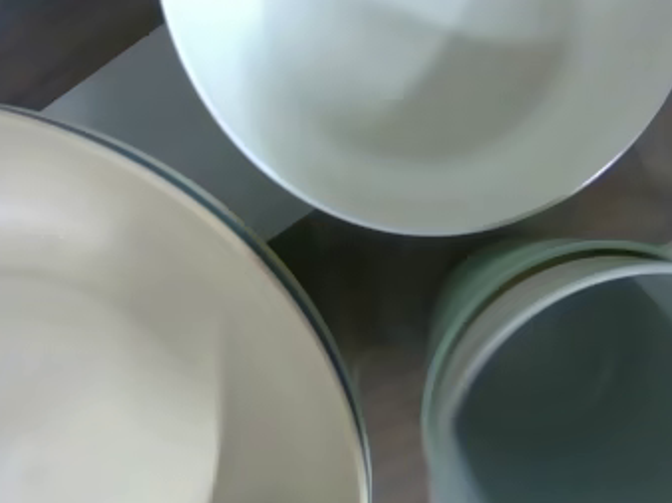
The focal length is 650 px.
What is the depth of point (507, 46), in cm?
18.3
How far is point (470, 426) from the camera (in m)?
0.234
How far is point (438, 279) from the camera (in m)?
0.222
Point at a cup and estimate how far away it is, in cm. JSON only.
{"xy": [595, 358], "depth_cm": 22.9}
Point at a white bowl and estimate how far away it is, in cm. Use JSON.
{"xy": [432, 98], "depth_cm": 18.6}
